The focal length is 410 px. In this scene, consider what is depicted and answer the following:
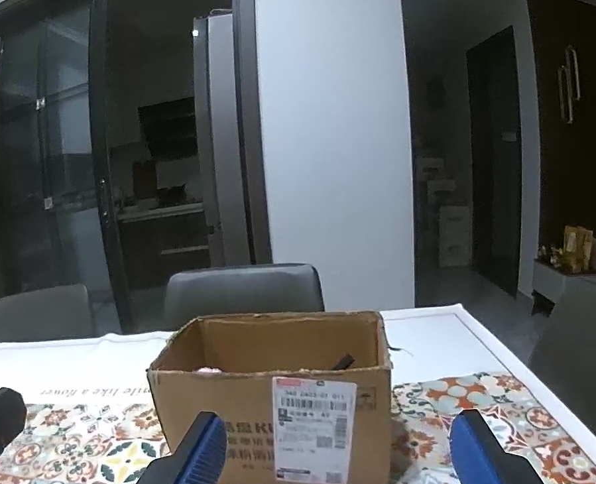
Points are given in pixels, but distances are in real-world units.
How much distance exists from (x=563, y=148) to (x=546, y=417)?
8.033ft

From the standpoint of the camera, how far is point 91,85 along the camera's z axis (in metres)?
1.615

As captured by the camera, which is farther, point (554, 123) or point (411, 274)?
point (554, 123)

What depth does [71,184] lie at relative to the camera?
1.729 meters

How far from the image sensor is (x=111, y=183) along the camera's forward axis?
5.645 feet

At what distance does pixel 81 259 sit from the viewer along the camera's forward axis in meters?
1.804

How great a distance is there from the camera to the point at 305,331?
18.76 inches

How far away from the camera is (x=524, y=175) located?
2.546 m

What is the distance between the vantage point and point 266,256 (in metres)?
1.683

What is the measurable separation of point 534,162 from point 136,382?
266.5 centimetres

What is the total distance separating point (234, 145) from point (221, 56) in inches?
17.00

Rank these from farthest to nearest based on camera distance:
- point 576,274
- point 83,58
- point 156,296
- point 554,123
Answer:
point 156,296 → point 554,123 → point 576,274 → point 83,58

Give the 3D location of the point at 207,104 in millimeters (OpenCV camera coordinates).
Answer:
(-424, -645, 1797)

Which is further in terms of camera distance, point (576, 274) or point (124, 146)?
point (124, 146)

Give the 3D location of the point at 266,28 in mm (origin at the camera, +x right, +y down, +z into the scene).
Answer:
(-141, -867, 1489)

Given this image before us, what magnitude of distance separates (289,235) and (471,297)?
1902mm

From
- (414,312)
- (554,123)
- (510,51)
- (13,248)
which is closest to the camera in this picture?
(414,312)

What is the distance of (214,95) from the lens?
68.28 inches

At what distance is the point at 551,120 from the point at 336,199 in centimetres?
170.8

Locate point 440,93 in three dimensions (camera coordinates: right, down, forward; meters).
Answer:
(1.314, -1.464, 3.586)

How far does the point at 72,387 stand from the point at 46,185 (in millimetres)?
1477

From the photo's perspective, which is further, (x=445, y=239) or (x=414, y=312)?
(x=445, y=239)

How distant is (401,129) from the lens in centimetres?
155.9
